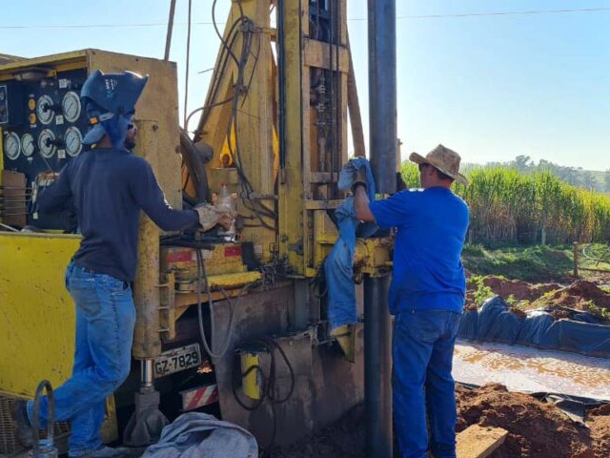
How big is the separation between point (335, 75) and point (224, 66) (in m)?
0.80

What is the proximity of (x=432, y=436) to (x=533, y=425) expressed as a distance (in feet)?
3.61

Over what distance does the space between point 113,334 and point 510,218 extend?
19.2 meters

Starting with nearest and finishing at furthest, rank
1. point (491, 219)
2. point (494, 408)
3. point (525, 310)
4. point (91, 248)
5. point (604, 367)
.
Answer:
point (91, 248) → point (494, 408) → point (604, 367) → point (525, 310) → point (491, 219)

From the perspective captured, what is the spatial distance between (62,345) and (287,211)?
167 cm

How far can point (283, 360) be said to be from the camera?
14.1 ft

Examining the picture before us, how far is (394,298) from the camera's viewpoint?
13.3 feet

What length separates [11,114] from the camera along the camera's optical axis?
4.60m

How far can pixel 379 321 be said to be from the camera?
166 inches

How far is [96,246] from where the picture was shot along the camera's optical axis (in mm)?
3364

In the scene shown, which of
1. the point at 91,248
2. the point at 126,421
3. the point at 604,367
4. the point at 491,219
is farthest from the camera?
the point at 491,219

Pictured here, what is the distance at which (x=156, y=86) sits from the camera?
406 cm

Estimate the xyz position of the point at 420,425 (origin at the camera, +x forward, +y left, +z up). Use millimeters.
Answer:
(3907, -692, -1170)

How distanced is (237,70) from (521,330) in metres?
5.33

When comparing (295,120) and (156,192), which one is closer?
(156,192)

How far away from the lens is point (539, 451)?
4503 millimetres

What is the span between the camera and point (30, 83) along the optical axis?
14.9ft

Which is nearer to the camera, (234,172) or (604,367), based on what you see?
(234,172)

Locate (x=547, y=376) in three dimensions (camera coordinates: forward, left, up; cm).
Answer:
(681, -254, -154)

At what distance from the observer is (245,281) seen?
14.0 feet

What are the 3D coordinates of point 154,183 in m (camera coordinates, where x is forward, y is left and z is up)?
(3.39, 0.77, 0.23)

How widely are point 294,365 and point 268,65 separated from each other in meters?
2.08

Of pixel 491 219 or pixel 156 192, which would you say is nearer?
pixel 156 192
